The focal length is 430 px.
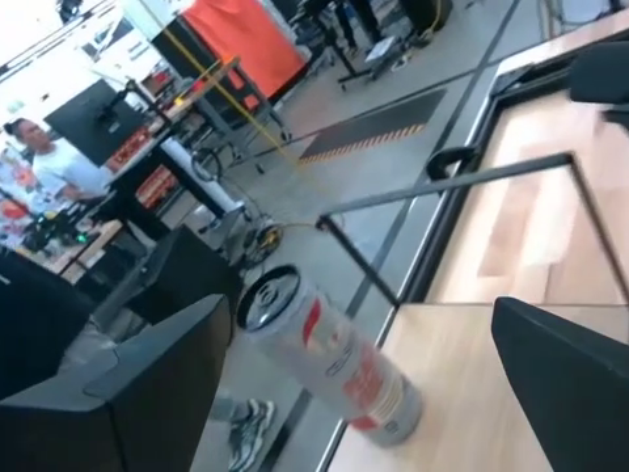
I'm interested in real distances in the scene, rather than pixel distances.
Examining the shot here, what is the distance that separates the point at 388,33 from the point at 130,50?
285.9cm

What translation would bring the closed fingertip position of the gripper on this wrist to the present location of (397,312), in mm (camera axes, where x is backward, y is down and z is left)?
(-311, 56, -70)

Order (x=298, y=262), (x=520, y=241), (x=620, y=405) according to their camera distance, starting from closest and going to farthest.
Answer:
(x=620, y=405) < (x=520, y=241) < (x=298, y=262)

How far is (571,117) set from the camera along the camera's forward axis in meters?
0.536

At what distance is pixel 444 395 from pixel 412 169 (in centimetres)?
234.2

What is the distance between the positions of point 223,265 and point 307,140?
1932mm

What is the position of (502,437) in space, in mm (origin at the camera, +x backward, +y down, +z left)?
(-273, 132, -124)

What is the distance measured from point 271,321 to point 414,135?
280.7 cm

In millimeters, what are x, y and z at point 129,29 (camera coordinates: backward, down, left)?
(-4648, -2247, 2018)

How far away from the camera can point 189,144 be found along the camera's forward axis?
373.9 centimetres

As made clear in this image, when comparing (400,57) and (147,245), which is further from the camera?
(400,57)

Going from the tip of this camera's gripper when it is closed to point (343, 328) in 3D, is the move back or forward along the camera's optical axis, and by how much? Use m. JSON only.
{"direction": "forward", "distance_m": 0.170}

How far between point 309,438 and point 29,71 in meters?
4.475

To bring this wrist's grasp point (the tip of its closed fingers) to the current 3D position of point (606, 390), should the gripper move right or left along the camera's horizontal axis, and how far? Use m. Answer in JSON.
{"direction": "right", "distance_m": 0.036}

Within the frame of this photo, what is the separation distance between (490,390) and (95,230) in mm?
2853

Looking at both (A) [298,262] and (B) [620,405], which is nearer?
(B) [620,405]

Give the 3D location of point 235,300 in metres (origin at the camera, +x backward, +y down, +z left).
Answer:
(-2.714, 0.414, 0.504)

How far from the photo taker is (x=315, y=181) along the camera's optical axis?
339.8 centimetres

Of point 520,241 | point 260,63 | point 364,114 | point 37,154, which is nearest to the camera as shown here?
point 520,241

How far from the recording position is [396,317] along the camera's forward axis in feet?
1.362

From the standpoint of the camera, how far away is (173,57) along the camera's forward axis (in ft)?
15.487

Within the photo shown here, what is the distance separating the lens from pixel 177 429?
3.07 inches

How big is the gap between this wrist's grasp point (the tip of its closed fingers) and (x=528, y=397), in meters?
0.042

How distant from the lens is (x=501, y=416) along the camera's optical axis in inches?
11.16

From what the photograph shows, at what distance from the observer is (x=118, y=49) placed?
461.6cm

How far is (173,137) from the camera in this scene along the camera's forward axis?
3452mm

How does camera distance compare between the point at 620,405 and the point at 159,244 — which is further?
the point at 159,244
